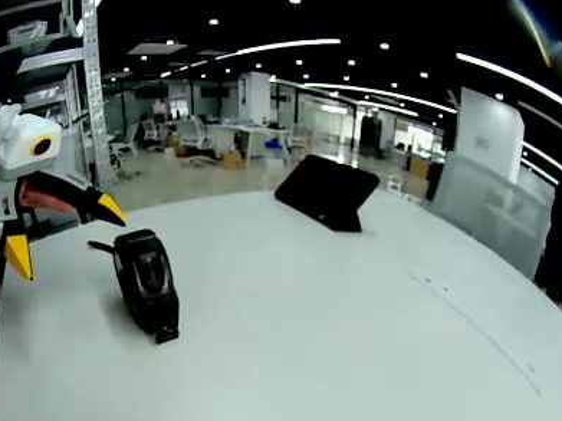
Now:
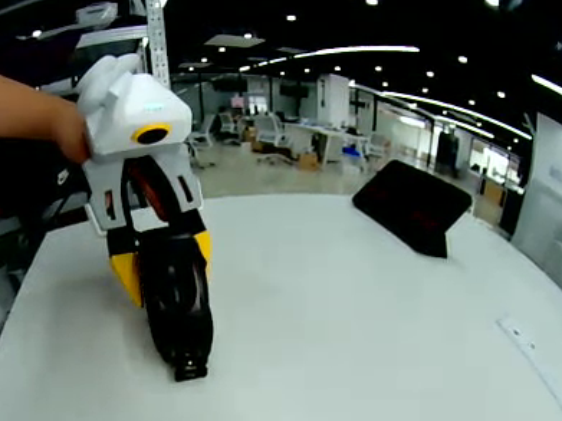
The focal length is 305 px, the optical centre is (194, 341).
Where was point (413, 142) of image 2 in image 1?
[336, 129]
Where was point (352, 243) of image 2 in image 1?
[277, 231]
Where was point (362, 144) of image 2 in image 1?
[285, 137]
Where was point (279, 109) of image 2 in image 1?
[201, 112]
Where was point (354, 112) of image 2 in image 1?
[275, 107]
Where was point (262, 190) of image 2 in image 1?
[189, 193]
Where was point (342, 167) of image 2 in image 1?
[266, 161]
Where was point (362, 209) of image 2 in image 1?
[284, 200]
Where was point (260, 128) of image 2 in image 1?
[183, 132]
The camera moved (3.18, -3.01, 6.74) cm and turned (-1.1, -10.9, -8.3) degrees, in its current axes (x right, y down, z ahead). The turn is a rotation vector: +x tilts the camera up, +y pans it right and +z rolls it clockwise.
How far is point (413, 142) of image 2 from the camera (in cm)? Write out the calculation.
Match in image 1: (336, 129)
Lens distortion: too large to triangulate
Depth by eye ≈ 343.1 cm
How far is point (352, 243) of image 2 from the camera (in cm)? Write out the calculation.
Match in image 1: (277, 231)
Lens distortion: too large to triangulate
Depth by eye ≈ 36.2 cm
